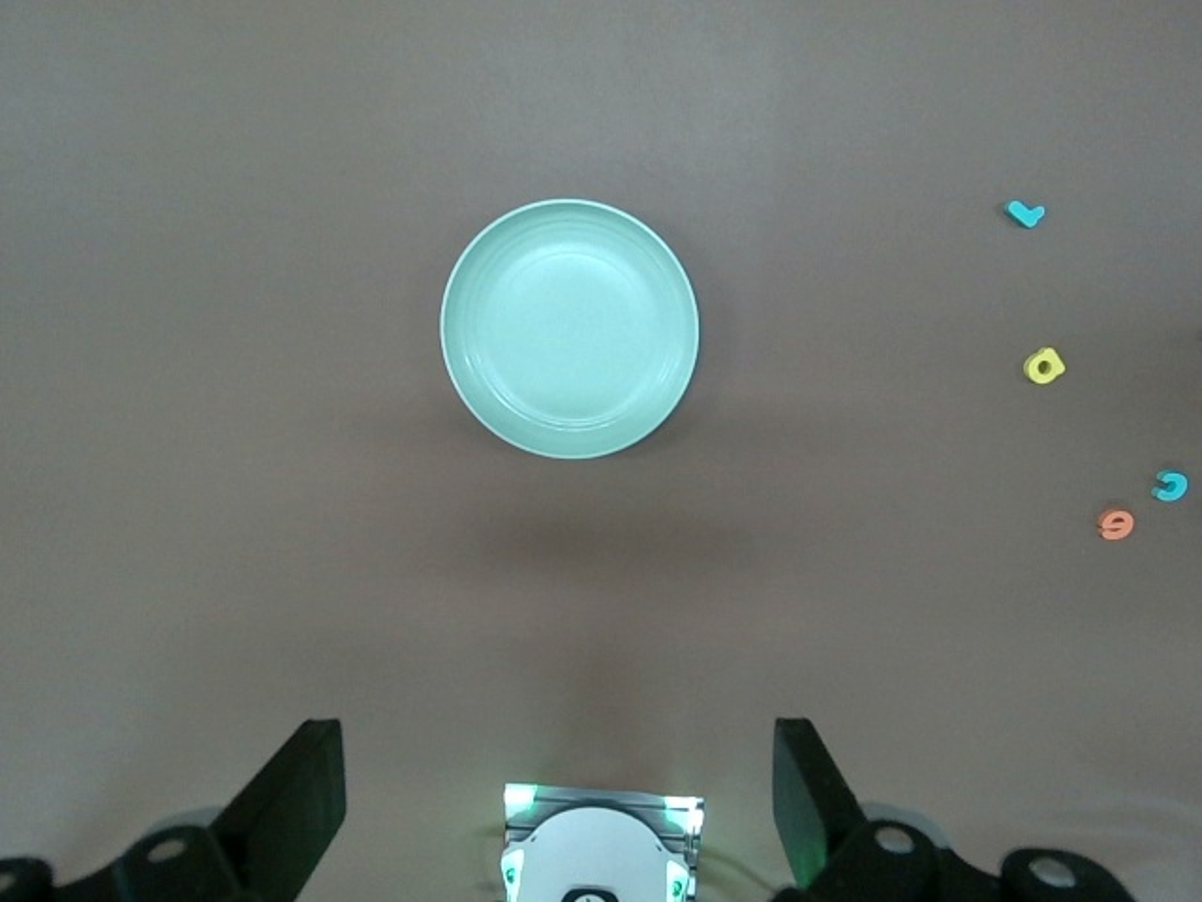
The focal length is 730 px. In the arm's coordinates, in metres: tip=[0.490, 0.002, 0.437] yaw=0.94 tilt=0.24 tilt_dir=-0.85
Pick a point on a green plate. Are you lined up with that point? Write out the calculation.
Green plate: pixel (570, 329)
Going straight down, the gripper lands at: (622, 361)
Offset right in the image ≈ -0.041 m
Offset up in the image ≈ 0.026 m
Image right, in the arm's axes = (cos(yaw), sin(yaw)) = (cos(0.94), sin(0.94)) = (0.590, 0.808)
Image up, in the arm's axes = (-sin(yaw), cos(yaw)) = (-0.808, 0.590)
Move = offset right × image right + offset up × image up = -0.041 × (0.590, 0.808) + 0.026 × (-0.808, 0.590) = (-0.045, -0.018) m
Goal = tip + move = (0.490, 0.002) + (-0.045, -0.018) = (0.445, -0.016) m
Distance to move = √((-0.045)² + (-0.018)²) = 0.048 m
Lined up (within 0.02 m)? 0.048 ≥ 0.02, so no
